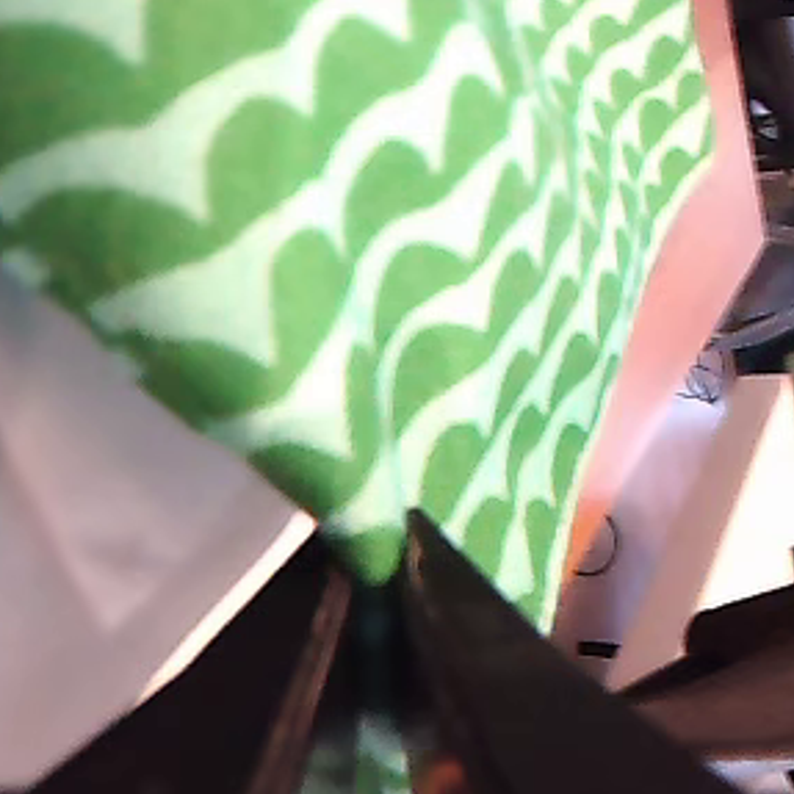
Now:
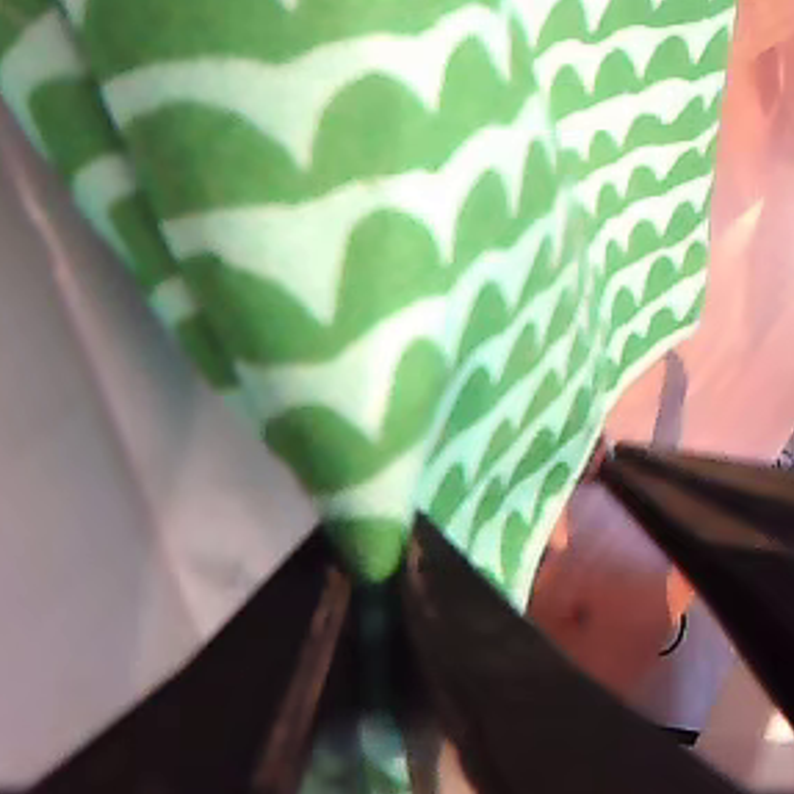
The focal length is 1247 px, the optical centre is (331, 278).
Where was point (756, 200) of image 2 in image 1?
hidden
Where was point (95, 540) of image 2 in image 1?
out of view
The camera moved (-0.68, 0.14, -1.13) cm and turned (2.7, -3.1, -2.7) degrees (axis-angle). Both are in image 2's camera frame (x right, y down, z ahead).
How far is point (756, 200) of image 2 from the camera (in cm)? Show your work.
Match in image 1: hidden, so can't triangulate
Depth ≈ 43.7 cm
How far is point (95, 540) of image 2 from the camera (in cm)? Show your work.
Match in image 1: out of view, so can't triangulate
Depth ≈ 16.7 cm
